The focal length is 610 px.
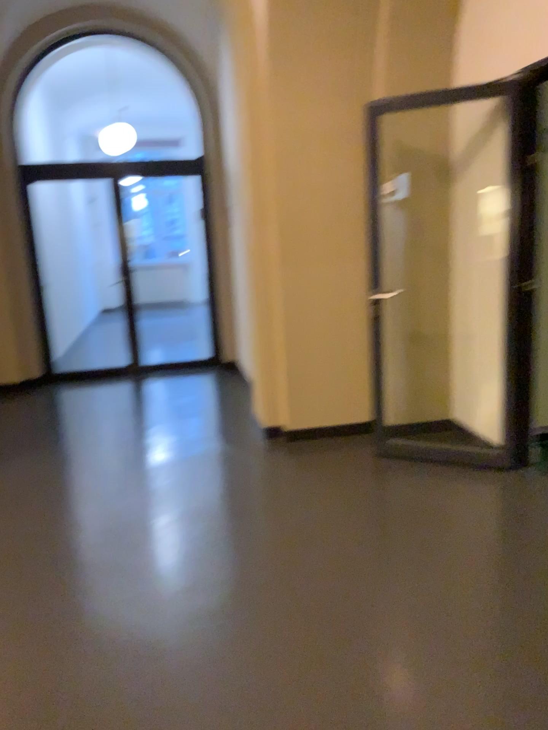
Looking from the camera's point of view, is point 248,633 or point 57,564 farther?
point 57,564

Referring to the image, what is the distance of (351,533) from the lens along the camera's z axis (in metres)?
2.94

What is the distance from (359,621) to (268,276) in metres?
2.46

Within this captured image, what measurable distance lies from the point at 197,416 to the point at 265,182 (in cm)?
182

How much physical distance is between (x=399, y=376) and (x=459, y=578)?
5.60 feet

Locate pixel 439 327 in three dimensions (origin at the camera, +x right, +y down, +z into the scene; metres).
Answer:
(1.09, -0.19, 4.01)

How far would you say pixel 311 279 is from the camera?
4.16 meters

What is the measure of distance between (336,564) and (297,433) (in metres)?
1.71

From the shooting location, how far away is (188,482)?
3646mm

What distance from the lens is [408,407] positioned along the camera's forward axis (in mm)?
4113

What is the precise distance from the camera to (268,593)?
8.16 feet

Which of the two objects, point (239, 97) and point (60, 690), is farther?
point (239, 97)

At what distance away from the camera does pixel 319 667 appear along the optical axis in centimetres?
205

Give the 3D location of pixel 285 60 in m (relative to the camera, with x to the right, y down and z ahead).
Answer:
(0.08, -1.87, 3.86)

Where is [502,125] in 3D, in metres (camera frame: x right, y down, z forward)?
(1.37, -1.38, 3.66)

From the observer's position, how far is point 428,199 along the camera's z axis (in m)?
4.04

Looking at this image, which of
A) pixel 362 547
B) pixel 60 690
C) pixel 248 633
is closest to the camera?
pixel 60 690

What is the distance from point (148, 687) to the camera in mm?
2025

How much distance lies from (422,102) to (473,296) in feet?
4.08

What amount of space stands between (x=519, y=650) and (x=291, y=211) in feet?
9.51

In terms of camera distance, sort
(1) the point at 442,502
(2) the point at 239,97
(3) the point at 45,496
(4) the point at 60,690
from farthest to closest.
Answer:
(2) the point at 239,97 > (3) the point at 45,496 > (1) the point at 442,502 > (4) the point at 60,690

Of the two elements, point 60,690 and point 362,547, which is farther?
point 362,547

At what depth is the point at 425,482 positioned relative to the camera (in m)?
3.48
